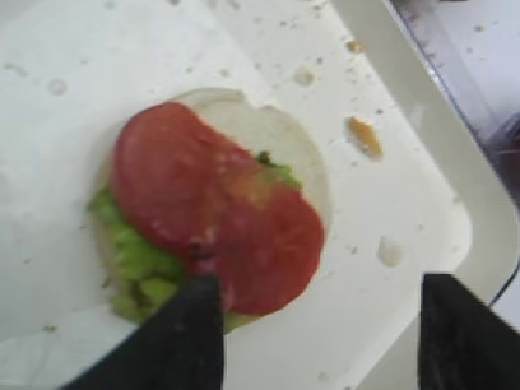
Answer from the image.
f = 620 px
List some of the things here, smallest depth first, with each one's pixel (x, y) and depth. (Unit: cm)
- green lettuce: [148, 275], 20.3 cm
- dark red object: [195, 194], 20.6 cm
- green lettuce: [283, 173], 23.2 cm
- sesame burger bun: [273, 130], 24.2 cm

